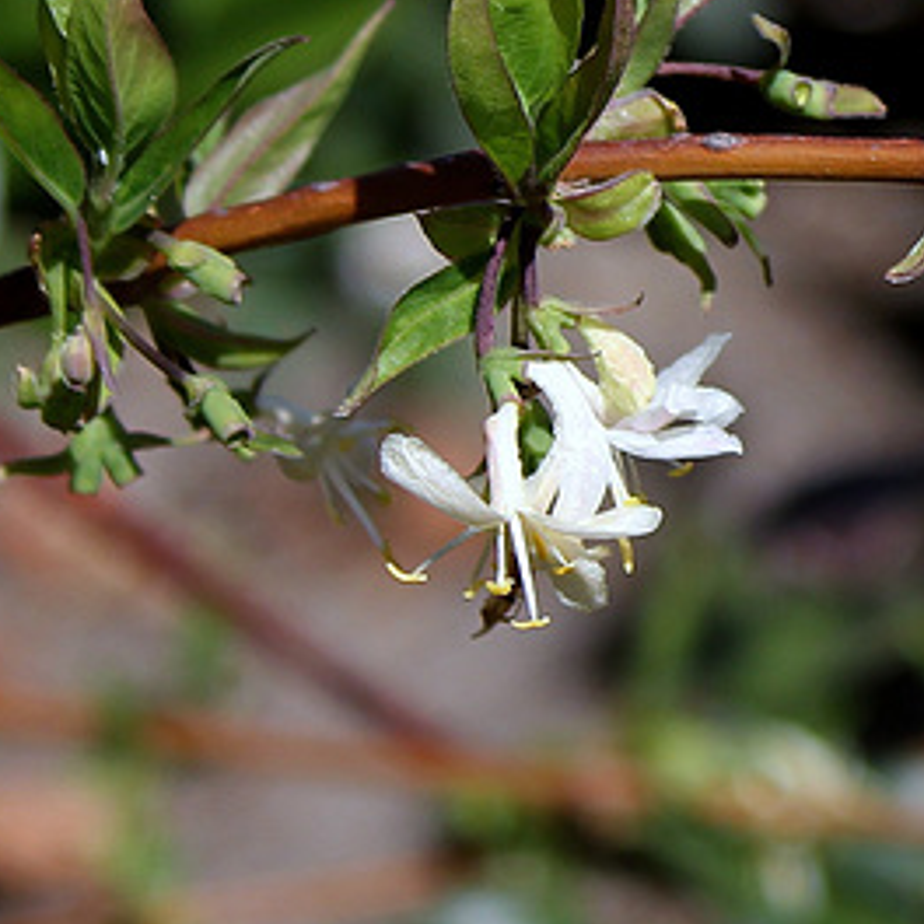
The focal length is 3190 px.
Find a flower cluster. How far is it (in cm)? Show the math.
Position in the image: (537, 470)
Edges: (337, 516), (736, 418)
Apparent span = sqrt((736 - 337)^2 + (516 - 418)^2) = 411 px
Real span: about 2.6 cm
Distance = focal length * real span / apparent span = 3190 * 2.6 / 411 = 20.2 cm
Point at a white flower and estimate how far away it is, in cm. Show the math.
Position in the image: (526, 509)
Edges: (383, 453), (638, 537)
Apparent span = sqrt((638 - 383)^2 + (537 - 453)^2) = 268 px
Real span: about 1.7 cm
Distance = focal length * real span / apparent span = 3190 * 1.7 / 268 = 20.2 cm
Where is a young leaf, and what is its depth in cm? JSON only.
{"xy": [113, 54], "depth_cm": 19.3}
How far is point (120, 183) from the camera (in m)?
0.20
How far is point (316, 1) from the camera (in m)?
0.39
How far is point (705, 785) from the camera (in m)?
0.42
